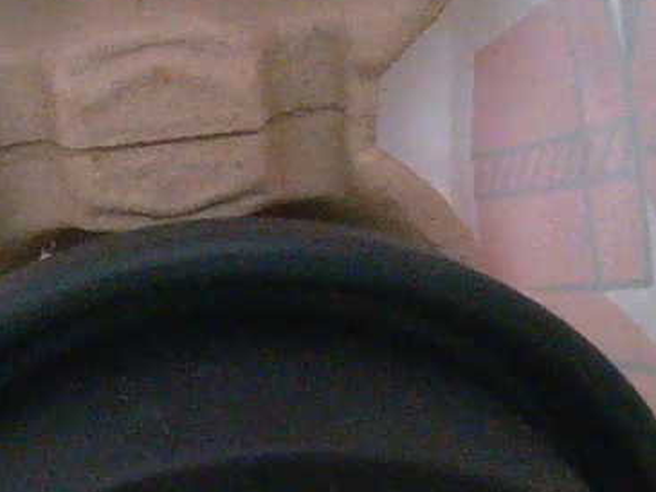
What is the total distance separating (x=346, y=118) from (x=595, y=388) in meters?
0.062

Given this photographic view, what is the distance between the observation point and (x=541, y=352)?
6.8 cm

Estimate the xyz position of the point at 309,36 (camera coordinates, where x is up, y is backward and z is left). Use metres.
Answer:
(0.032, -0.112, 0.003)

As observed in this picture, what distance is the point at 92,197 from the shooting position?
103 mm

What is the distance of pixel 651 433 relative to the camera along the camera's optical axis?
7.2 cm

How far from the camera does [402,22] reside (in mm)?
115

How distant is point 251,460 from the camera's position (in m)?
0.050

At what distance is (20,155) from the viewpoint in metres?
0.102

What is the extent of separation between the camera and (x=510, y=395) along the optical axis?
71 millimetres

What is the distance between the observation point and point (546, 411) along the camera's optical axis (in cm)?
7.2

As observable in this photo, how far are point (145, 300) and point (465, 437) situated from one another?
29mm

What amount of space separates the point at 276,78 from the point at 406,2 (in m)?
0.024

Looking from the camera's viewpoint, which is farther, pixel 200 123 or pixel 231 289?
pixel 200 123

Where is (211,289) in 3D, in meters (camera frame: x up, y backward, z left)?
(-0.004, -0.061, 0.010)

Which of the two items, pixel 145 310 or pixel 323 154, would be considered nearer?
pixel 145 310

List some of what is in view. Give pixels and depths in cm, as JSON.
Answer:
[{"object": "takeout coffee", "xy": [229, 487], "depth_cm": 5.0}, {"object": "brown pulp cup carrier", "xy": [177, 109], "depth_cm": 10.5}]

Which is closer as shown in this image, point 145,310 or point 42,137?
point 145,310

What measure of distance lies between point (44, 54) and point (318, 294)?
65 millimetres
